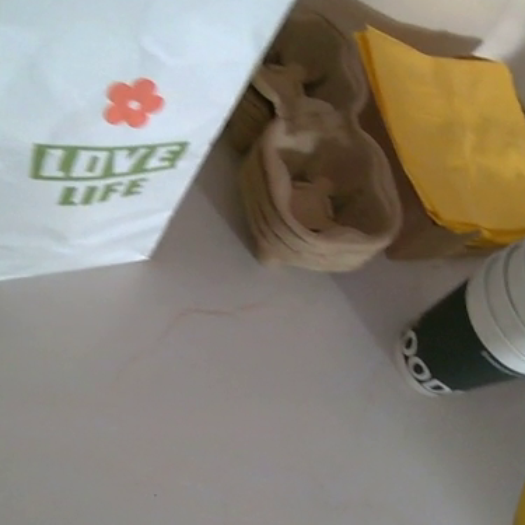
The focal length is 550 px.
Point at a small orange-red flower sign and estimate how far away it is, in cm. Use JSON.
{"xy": [133, 101], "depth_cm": 23.1}
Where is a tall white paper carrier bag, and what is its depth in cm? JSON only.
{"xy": [62, 52], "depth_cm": 19.6}
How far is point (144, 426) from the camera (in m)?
0.34
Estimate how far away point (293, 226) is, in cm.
35.5
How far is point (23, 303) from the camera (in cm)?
34.3
